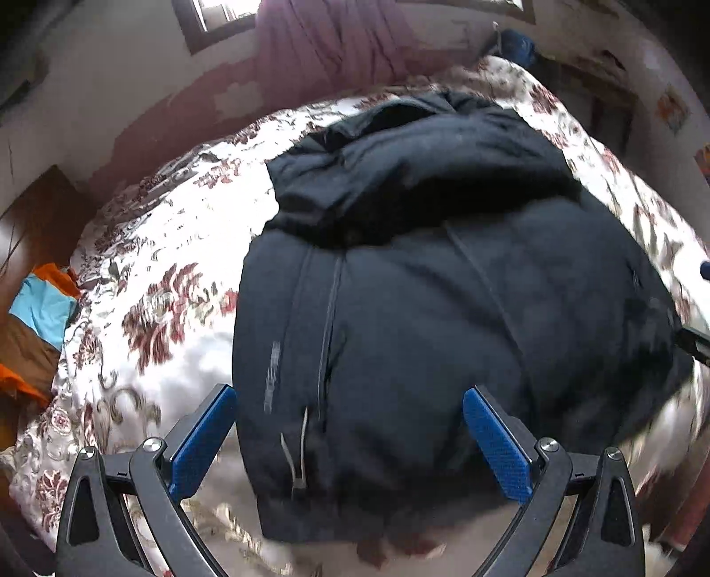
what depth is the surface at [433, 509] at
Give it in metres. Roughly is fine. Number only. 0.14
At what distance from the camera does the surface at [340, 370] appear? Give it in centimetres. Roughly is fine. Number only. 19
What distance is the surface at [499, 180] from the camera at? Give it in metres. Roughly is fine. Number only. 0.24
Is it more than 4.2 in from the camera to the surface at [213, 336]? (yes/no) yes
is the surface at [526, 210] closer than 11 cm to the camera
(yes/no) no
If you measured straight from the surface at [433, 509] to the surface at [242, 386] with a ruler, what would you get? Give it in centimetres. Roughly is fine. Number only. 17
